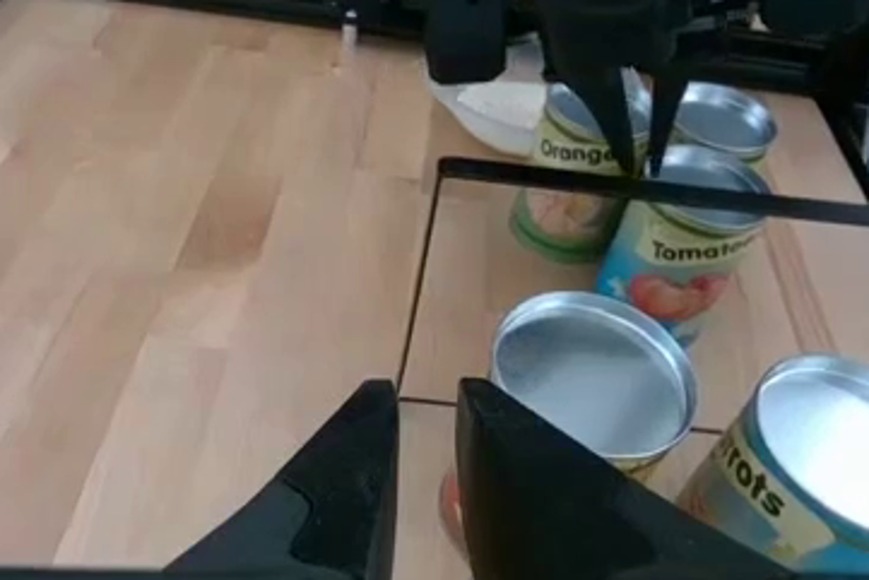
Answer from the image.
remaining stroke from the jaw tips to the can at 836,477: 0.10m.
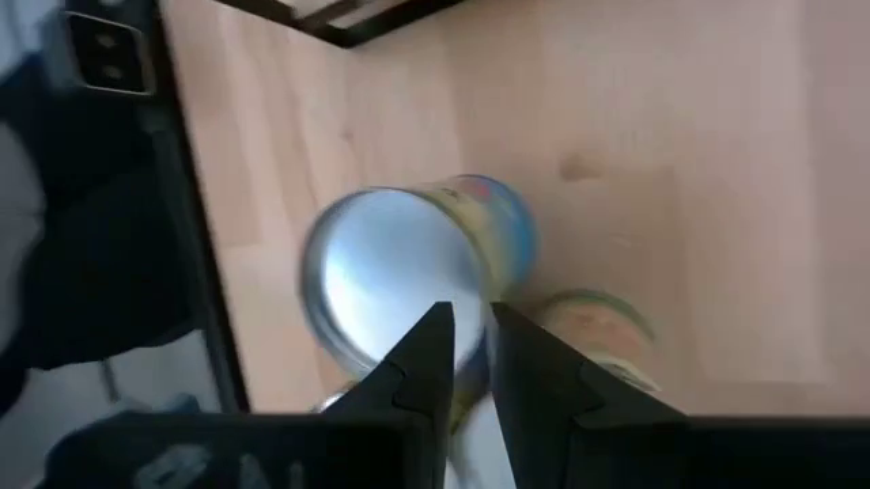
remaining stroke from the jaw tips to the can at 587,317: 0.06m.
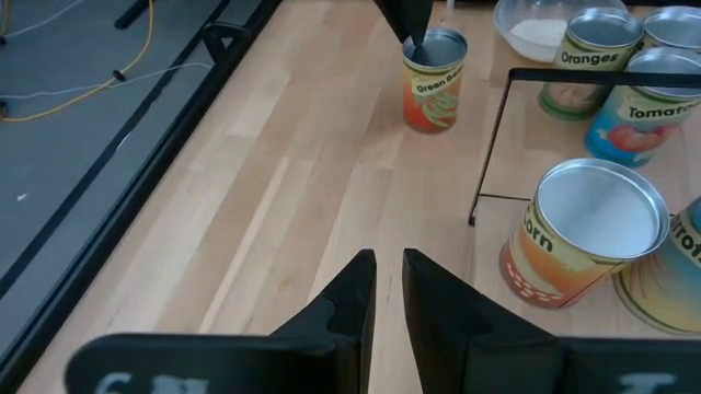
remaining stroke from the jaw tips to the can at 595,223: 0.09m.
